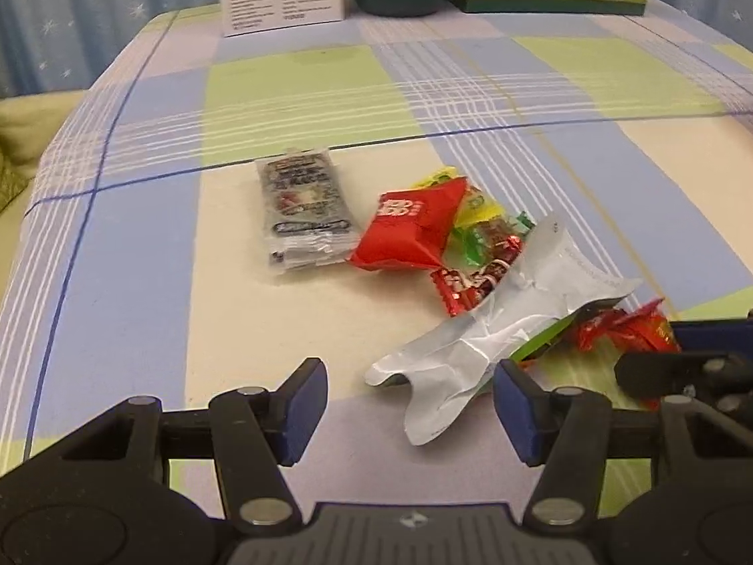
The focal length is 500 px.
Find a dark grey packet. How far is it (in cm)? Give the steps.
Position in the image: (302, 206)
Edge pixels: (263, 216), (346, 204)
Size in the image = sqrt((346 - 263)**2 + (216 - 204)**2) = 84 px
True size ~ 4.1 cm
Depth = focal length * true size / size in the image = 500 * 4.1 / 84 = 24.4 cm
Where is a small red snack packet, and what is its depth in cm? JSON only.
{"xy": [620, 326], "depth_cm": 19.0}
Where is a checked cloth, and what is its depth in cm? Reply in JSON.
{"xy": [560, 105], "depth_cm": 36.9}
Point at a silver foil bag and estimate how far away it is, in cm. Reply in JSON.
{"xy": [493, 333], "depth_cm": 18.2}
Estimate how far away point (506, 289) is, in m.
0.193
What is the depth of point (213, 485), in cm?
15.6
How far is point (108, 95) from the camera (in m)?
0.382
